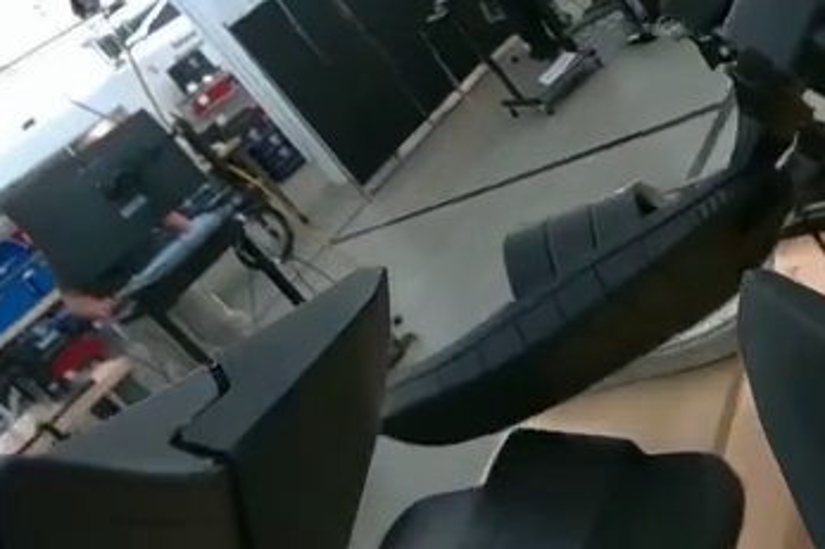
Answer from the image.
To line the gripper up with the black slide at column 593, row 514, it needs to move 0.040 m to the right.
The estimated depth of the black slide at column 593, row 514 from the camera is 0.408 m.
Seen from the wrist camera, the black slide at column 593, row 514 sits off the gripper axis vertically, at 0.258 m down.
